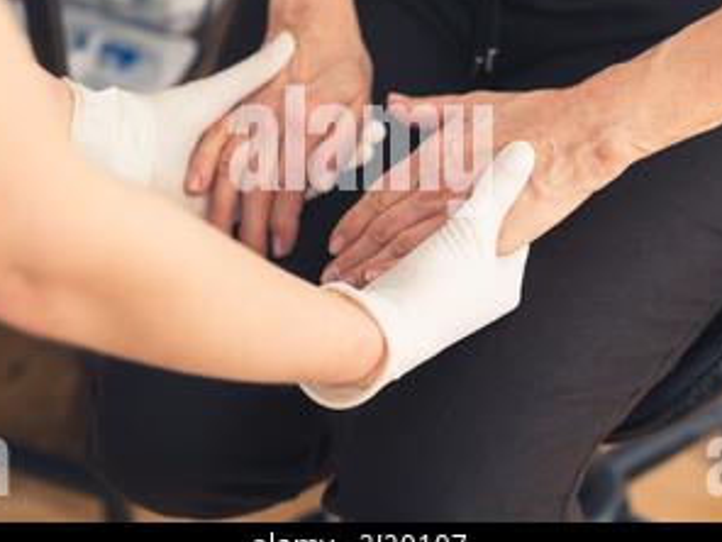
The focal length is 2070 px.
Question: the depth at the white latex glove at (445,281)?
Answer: 105.4 centimeters.

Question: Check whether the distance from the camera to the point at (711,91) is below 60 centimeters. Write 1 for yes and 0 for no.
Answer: 0

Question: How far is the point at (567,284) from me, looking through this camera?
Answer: 108.6 centimeters.

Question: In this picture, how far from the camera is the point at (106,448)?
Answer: 117.0 centimeters.

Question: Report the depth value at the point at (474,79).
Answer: 120.4 centimeters.

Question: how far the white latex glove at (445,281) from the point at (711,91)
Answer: 17.0 centimeters.

